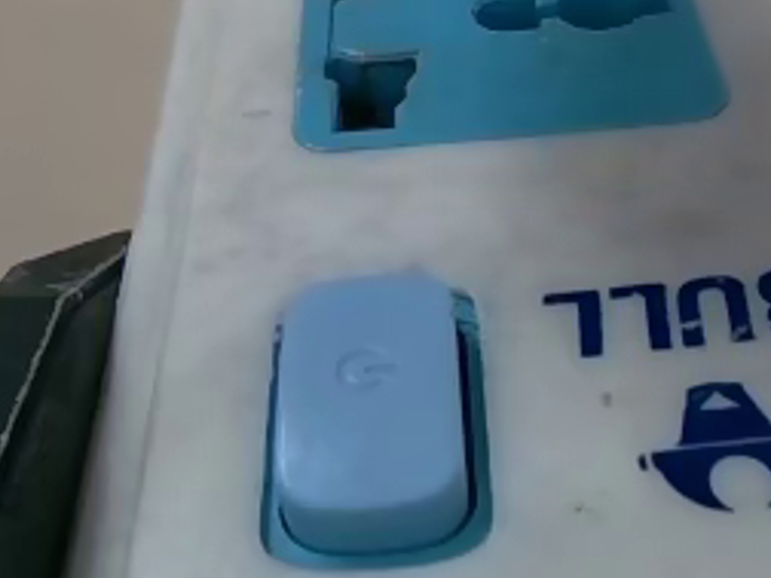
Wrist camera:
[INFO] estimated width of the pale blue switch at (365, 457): 1.0 centimetres.
